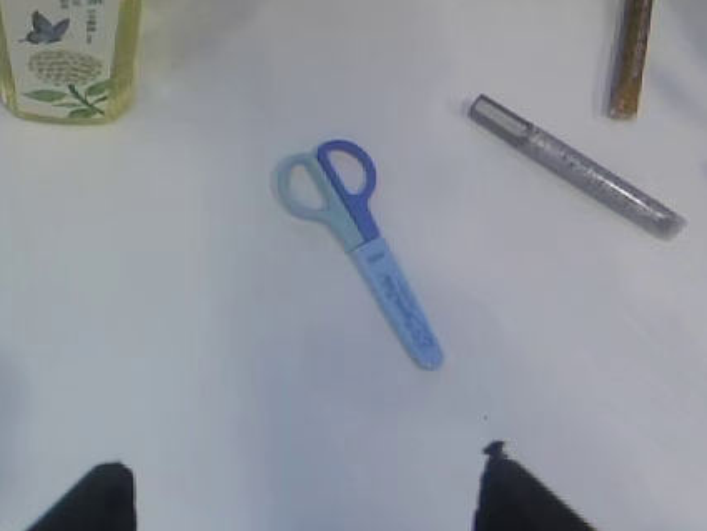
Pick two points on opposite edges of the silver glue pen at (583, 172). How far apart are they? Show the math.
Physical size ≈ 12.8 cm
Endpoints: (474, 103), (677, 232)
Size in the image = sqrt((677 - 474)^2 + (232 - 103)^2) = 241 px
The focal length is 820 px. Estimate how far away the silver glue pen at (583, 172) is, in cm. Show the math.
Depth = focal length * physical size / size in the image = 820 * 12.8 / 241 = 43.6 cm
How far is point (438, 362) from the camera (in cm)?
38.4
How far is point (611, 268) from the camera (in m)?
0.430
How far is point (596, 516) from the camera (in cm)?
38.7
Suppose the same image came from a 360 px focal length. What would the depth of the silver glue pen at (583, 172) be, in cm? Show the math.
Depth = focal length * physical size / size in the image = 360 * 12.8 / 241 = 19.1 cm
